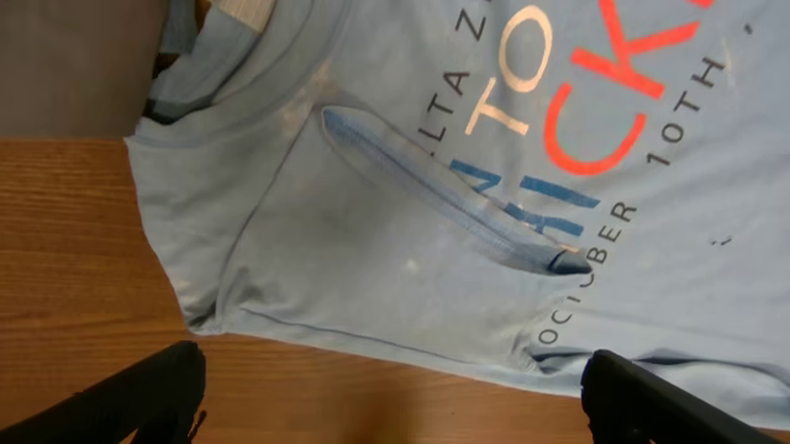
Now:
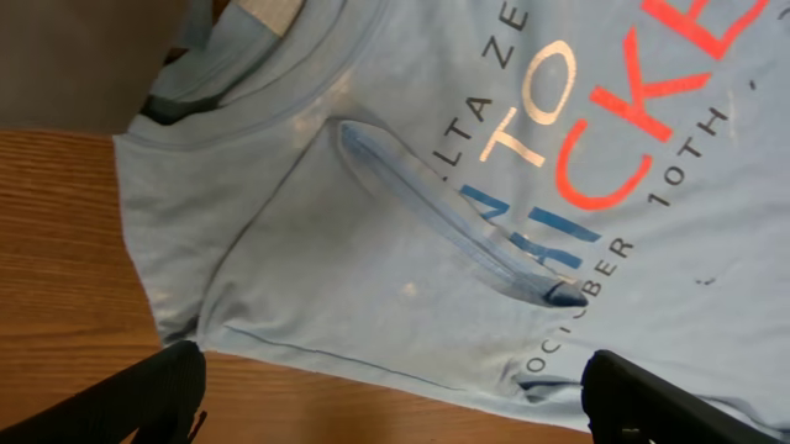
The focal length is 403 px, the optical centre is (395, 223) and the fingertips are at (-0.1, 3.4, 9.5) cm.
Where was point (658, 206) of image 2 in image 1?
[658, 166]
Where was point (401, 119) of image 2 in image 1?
[384, 100]
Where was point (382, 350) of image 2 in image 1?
[391, 327]
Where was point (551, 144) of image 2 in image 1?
[534, 111]
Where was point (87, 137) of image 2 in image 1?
[103, 143]
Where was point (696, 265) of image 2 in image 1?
[706, 226]
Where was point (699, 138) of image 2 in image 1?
[695, 91]
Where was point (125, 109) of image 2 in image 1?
[125, 112]
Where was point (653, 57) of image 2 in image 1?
[634, 11]
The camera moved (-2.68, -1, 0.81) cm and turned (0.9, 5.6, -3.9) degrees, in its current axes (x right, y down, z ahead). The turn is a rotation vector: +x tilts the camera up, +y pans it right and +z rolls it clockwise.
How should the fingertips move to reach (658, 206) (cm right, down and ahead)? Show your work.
Match in image 1: (658, 166)
Lens distortion: small
With the camera's turn undone = (658, 166) rotated by (-0.9, -5.6, 3.9) degrees = (607, 191)
Parallax in x = 607 - 658 = -51 px
Pixels from centre = 607 - 395 = 212 px
Depth = (focal length * move right - pixels from centre * move ahead) / parallax = (403 * (-2.68) - 212 * 0.81) / (-51) = (-1080.04 - 171.72) / (-51) = -1251.76 / (-51) = 24.5 cm
Right of the camera ≈ 16.2 cm
Down from the camera ≈ -1.0 cm
Offset = (right, down, depth) - fingertips = (16.2, -1.0, 24.5) - (-0.1, 3.4, 9.5) = (16.3, -4.4, 15.0) cm
Would closing now pinch that exact spot? no
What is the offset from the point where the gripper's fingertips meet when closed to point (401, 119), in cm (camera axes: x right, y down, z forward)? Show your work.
Match in image 1: (384, 100)
Lens distortion: small
With the camera's turn undone = (384, 100) rotated by (-0.9, -5.6, 3.9) degrees = (353, 104)
Parallax in x = 353 - 401 = -48 px
Pixels from centre = 353 - 395 = -42 px
Depth = (focal length * move right - pixels from centre * move ahead) / parallax = (403 * (-2.68) - (-42) * 0.81) / (-48) = (-1080.04 - (-34.02)) / (-48) = -1046.02 / (-48) = 21.8 cm
Right of the camera = (x - centre x) * depth / focal length = (401 - 395) * 21.8 / 403 = 0.3 cm
Down from the camera = (y - centre y) * depth / focal length = (119 - 223) * 21.8 / 403 = -5.6 cm
Offset = (right, down, depth) - fingertips = (0.3, -5.6, 21.8) - (-0.1, 3.4, 9.5) = (0.4, -9.0, 12.3) cm
Would closing now pinch that exact spot? no
